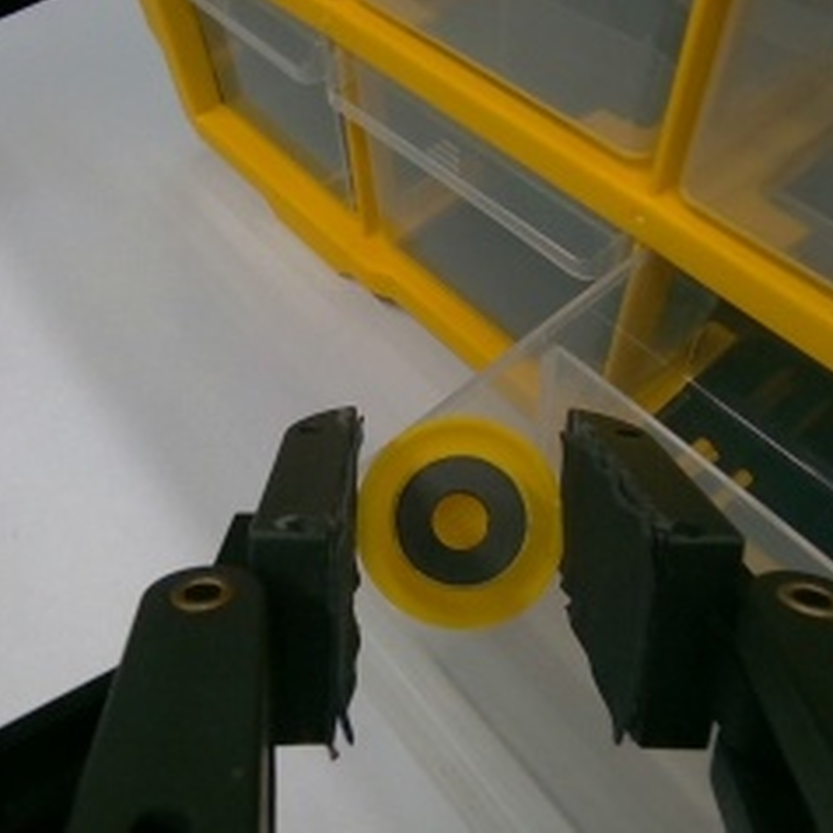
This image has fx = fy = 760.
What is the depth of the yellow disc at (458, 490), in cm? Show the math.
Physical size ≈ 2.4 cm
Edges: (458, 418), (458, 624)
Apparent size = 624 - 418 = 206 px
Distance = focal length × physical size / apparent size = 760 × 2.4 / 206 = 8.9 cm
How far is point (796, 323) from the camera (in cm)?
15.5
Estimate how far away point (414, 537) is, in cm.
8.9
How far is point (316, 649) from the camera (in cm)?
6.7
